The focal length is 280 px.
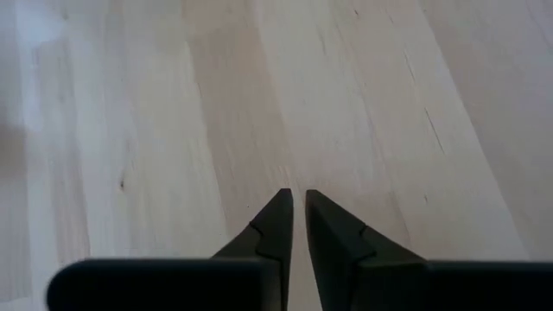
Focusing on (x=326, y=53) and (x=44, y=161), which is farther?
(x=44, y=161)

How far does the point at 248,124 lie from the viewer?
0.168 m

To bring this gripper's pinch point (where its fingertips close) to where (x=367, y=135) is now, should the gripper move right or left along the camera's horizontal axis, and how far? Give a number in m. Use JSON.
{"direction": "right", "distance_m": 0.040}

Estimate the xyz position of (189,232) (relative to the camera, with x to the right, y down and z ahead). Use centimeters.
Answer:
(-5.0, 4.6, 16.4)

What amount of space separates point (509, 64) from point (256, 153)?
0.140 metres

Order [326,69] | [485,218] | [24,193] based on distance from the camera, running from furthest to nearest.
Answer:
[24,193]
[326,69]
[485,218]

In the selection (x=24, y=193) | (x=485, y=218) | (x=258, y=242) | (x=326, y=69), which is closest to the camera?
(x=258, y=242)

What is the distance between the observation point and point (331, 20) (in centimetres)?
16.7

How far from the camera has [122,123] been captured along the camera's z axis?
0.188 meters

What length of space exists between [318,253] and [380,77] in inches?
4.31

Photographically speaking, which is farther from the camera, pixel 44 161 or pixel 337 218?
pixel 44 161

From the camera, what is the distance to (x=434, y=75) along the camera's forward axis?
149 millimetres

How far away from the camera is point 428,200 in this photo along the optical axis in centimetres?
14.0

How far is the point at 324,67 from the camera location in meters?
0.163

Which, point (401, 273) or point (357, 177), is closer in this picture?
point (401, 273)

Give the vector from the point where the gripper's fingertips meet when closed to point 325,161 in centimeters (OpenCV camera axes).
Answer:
(1.7, -1.5, 4.5)

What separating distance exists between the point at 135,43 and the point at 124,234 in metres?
0.130

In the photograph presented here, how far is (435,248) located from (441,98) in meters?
0.076

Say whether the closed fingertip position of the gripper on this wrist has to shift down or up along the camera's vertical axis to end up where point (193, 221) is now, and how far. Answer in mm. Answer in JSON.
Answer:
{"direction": "down", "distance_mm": 21}

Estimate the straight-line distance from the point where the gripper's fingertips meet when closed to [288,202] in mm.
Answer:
19

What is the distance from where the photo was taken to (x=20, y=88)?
0.702 feet

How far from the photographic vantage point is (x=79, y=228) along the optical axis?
0.181 metres

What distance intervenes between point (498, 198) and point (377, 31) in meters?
0.107

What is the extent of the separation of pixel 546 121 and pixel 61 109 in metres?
0.294

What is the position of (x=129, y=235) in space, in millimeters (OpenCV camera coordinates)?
(-90, 50, 173)

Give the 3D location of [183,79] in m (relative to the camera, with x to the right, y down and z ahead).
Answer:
(-0.059, -0.049, 0.183)

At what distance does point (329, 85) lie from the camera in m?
0.161
